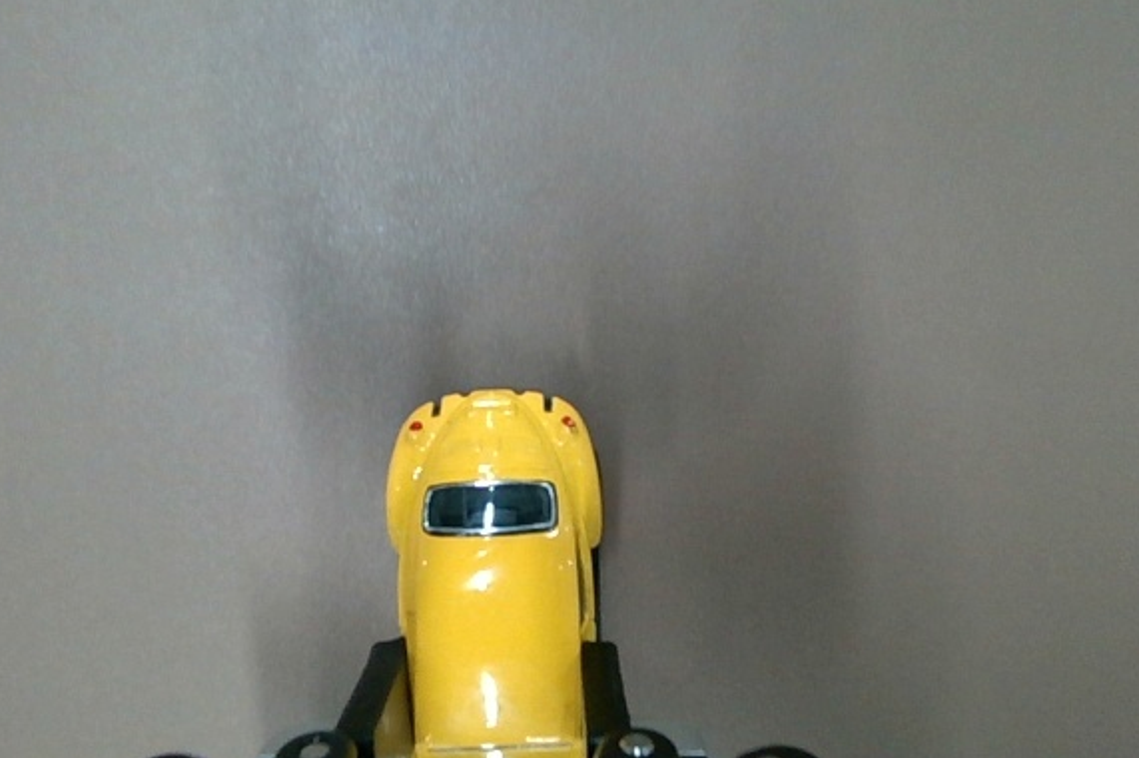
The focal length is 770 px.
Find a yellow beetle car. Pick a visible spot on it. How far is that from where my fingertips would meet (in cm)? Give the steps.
Where the fingertips would meet: pixel (496, 679), depth ≈ 16.4 cm
Yellow beetle car: pixel (495, 513), depth ≈ 15.5 cm
Forward = object depth - fingertip depth = 15.5 - 16.4 = -0.9 cm
Right of the fingertips ≈ 0.0 cm
Down from the fingertips ≈ -3.7 cm
Total distance = √(forward² + right² + down²) = √((-0.9)² + 0.0² + (-3.7)²) = 3.8 cm
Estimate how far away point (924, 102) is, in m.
0.175
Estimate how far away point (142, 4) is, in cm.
16.2
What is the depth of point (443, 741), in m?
0.147
